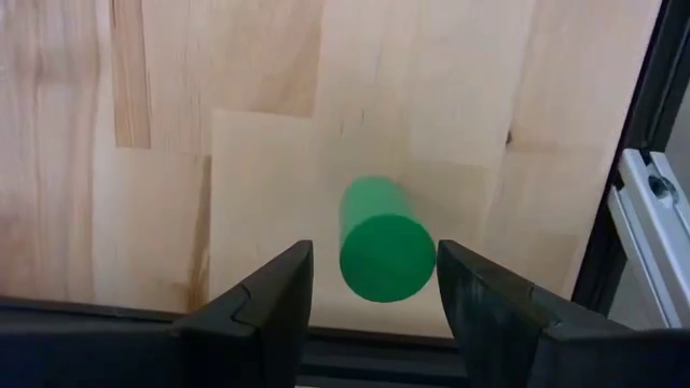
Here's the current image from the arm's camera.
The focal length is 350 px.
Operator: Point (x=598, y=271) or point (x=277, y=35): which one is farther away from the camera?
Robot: Point (x=598, y=271)
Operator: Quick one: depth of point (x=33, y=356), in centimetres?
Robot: 3.4cm
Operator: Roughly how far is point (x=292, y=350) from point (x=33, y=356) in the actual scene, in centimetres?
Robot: 5.3cm
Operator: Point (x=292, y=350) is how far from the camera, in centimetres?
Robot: 8.0cm
